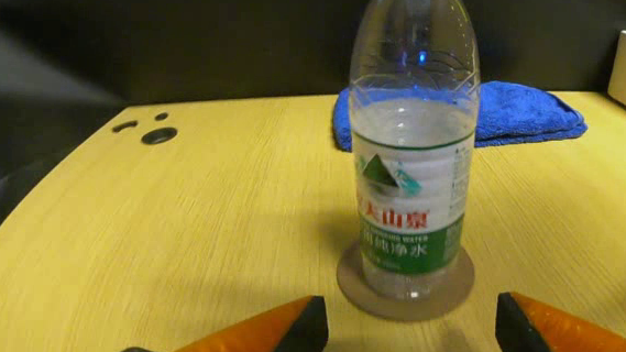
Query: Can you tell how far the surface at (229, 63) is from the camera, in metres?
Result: 0.534 metres
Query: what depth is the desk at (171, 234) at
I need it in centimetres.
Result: 30.5 centimetres
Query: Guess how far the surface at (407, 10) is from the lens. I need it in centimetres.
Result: 12.3 centimetres
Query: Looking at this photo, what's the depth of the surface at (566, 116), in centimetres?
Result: 38.8 centimetres
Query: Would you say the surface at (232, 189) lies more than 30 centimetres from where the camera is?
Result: yes
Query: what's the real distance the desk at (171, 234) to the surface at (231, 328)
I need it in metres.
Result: 0.205 metres
